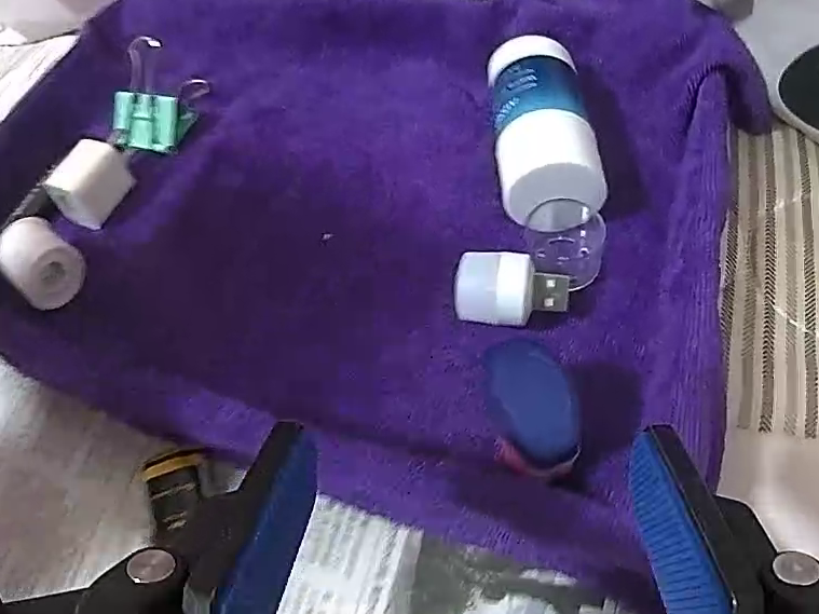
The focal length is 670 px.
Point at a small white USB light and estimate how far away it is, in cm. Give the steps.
Pixel: (512, 287)
Opposite edges: (454, 286), (568, 291)
Span in pixels = √((568 − 454)² + (291 − 286)²) = 114 px
Real span ≈ 3.6 cm
Depth = focal length × real span ÷ span in pixels = 670 × 3.6 ÷ 114 = 21.2 cm
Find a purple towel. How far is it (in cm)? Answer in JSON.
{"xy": [331, 226], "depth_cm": 25.2}
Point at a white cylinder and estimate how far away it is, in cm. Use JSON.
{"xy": [40, 263], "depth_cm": 22.2}
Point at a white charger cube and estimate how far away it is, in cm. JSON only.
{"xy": [91, 182], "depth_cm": 25.0}
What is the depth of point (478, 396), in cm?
20.5
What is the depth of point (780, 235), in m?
0.239
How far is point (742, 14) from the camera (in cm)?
23.9
